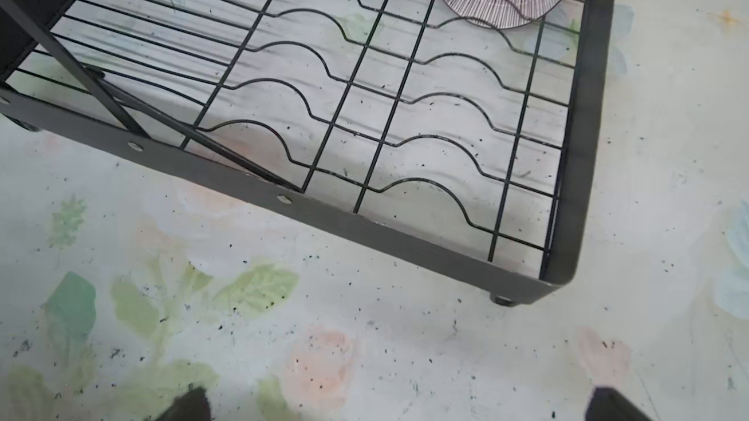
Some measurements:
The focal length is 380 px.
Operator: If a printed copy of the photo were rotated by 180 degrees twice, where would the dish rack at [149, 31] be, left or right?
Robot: left
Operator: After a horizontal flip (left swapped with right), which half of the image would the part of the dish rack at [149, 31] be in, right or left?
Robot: right
